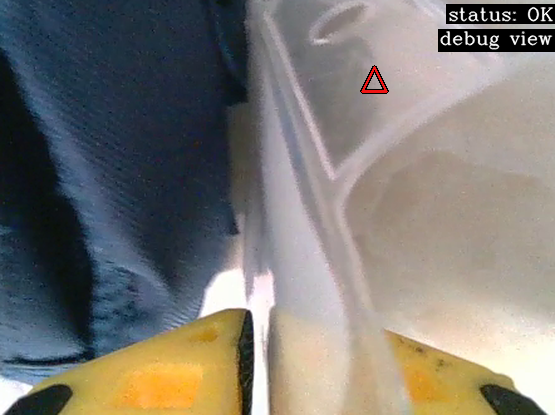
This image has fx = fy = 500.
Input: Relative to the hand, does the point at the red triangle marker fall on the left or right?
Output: right
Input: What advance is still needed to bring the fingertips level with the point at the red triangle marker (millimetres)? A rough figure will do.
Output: 35 mm
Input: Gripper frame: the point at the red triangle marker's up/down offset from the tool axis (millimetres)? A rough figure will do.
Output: up by 39 mm
